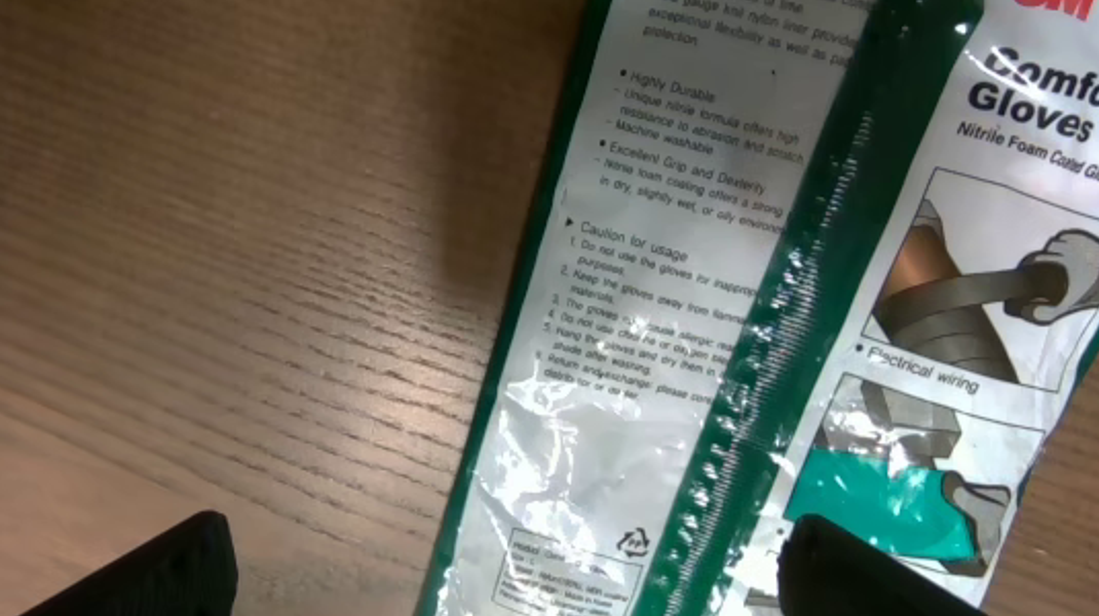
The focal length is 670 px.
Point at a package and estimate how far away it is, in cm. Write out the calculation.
Pixel: (837, 255)
Edge pixels: (525, 247), (1067, 400)
Apparent size = √((1067 − 525)² + (400 − 247)²) = 563 px
Actual size ≈ 12.6 cm
Distance from the camera = focal length × actual size / apparent size = 670 × 12.6 / 563 = 15.0 cm
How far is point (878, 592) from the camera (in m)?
0.07
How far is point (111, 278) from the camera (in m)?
0.17
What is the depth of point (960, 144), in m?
0.13
